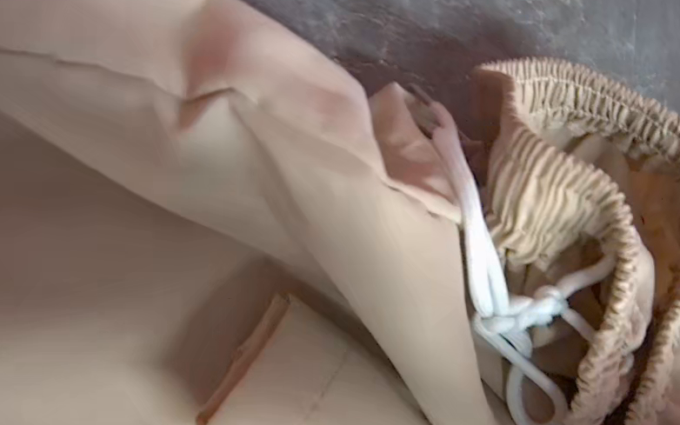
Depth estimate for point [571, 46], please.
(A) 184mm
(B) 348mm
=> (B)
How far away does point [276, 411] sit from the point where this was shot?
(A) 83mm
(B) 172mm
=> (B)
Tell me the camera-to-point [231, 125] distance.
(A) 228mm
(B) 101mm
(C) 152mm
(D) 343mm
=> (C)
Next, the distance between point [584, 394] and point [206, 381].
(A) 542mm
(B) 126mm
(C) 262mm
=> (B)
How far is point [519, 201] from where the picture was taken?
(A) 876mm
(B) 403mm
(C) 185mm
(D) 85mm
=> (C)
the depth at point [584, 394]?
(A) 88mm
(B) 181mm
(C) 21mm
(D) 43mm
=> (B)
